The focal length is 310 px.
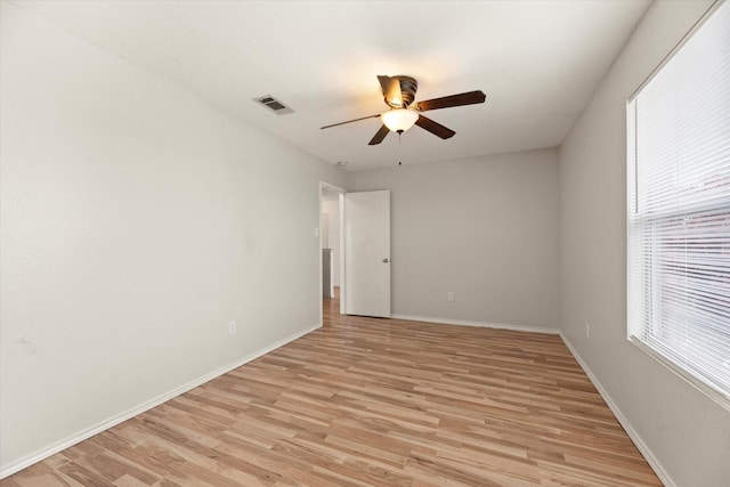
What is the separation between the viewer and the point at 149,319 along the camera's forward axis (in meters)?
2.31

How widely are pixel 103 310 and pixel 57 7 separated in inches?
69.5

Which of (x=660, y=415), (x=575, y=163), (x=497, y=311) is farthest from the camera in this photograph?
(x=497, y=311)

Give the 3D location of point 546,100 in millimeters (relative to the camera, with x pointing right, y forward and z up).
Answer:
(1641, 2787, 1286)

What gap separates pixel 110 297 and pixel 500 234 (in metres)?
4.38

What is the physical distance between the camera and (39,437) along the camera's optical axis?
1746 mm

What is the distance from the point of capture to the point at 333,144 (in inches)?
155

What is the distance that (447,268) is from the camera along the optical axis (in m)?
4.74

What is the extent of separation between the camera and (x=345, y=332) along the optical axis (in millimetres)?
4238

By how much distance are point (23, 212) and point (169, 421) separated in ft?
5.06

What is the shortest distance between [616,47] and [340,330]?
3.96 m

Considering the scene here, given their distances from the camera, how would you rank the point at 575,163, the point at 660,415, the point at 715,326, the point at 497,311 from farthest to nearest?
the point at 497,311, the point at 575,163, the point at 660,415, the point at 715,326

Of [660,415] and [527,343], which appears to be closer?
[660,415]

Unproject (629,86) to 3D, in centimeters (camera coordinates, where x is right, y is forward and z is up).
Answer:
(167, 196, 100)

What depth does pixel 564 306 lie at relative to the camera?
3.92 meters

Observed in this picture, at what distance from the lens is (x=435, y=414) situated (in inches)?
85.0

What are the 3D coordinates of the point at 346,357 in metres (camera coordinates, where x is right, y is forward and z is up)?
(-0.20, 3.29, -1.21)

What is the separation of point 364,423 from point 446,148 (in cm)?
343

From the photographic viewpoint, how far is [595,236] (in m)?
2.61

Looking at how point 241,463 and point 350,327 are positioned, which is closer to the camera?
point 241,463

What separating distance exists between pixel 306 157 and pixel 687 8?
3631 millimetres

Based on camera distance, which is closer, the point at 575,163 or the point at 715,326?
the point at 715,326

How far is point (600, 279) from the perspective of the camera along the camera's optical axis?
2508 mm
